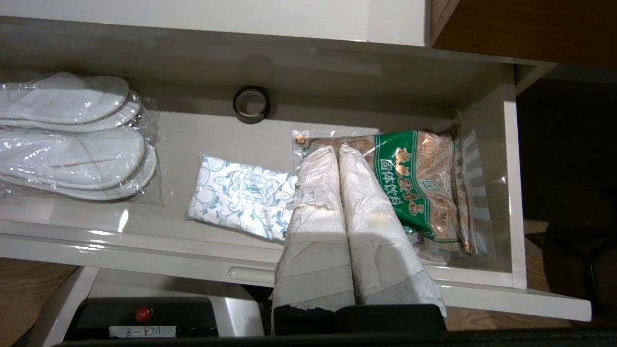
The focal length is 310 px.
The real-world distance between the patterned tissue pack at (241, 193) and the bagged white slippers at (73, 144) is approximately 28.9cm.
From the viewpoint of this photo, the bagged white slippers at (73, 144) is 49.5cm away.
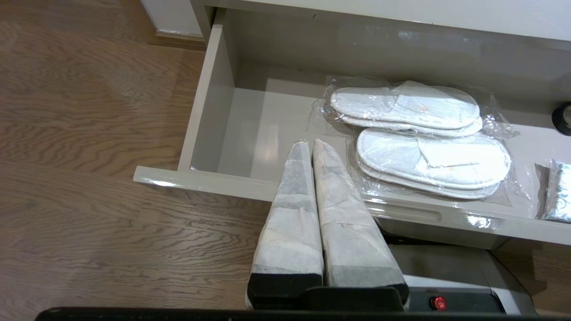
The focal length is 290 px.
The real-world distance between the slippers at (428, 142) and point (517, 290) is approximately 42.3cm.
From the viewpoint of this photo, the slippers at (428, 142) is 52.9cm away.
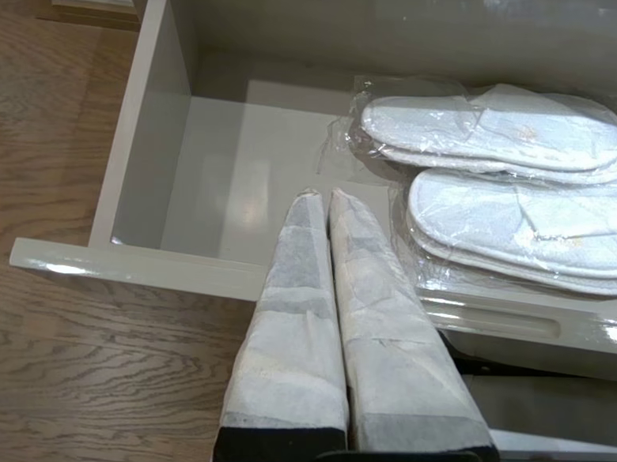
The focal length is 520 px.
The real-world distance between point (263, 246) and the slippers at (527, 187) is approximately 27.8cm.
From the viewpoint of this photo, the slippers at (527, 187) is 54.0cm away.
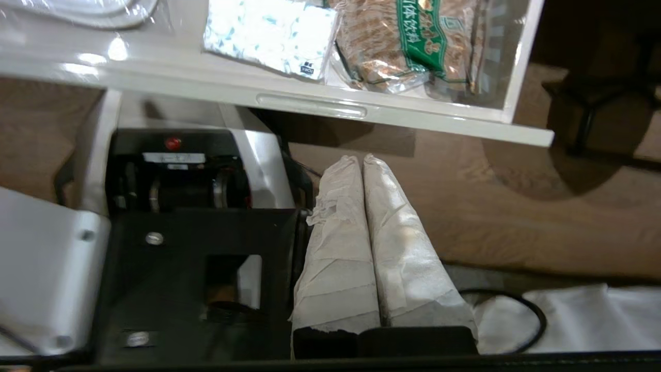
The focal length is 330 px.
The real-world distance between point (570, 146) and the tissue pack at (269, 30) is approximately 95.0cm.
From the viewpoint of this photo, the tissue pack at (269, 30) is 48.7cm away.
